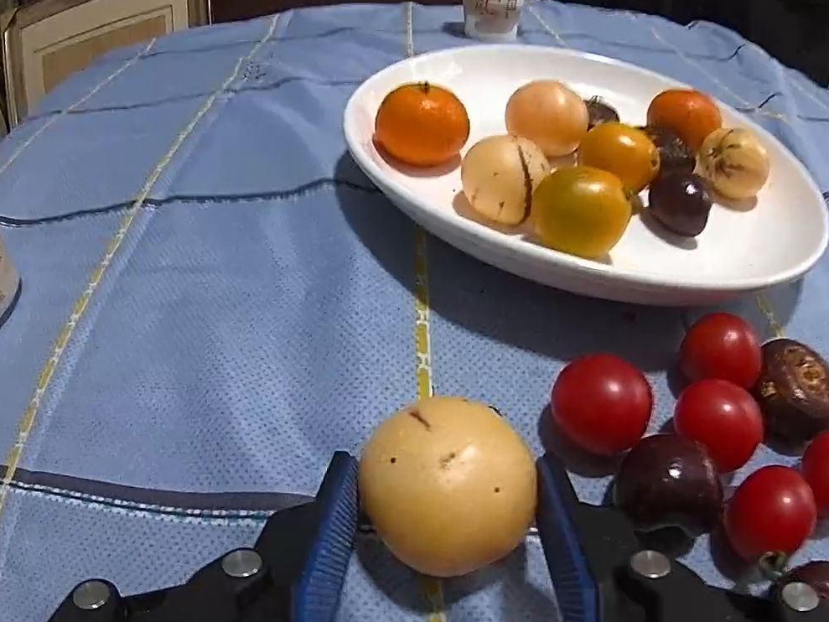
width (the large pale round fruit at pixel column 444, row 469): 1.5 in
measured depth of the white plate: 8.6 in
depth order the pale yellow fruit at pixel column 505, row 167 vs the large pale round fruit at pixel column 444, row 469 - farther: the pale yellow fruit
